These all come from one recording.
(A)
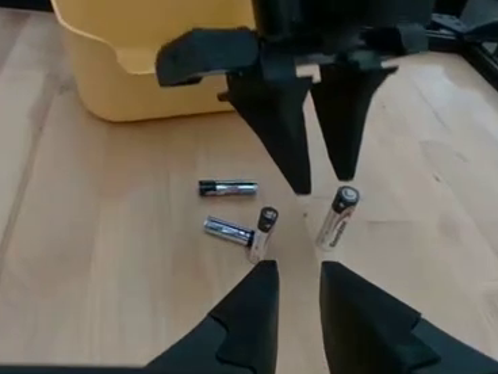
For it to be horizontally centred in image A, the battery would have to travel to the left.
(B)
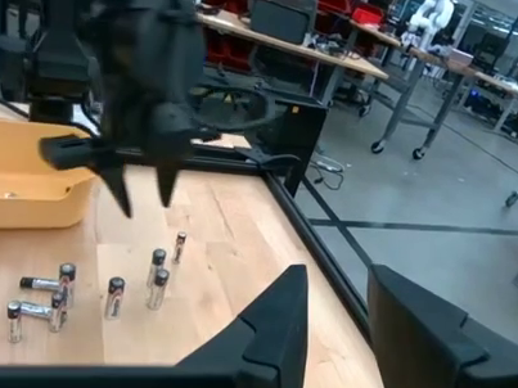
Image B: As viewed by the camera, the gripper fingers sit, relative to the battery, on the right.
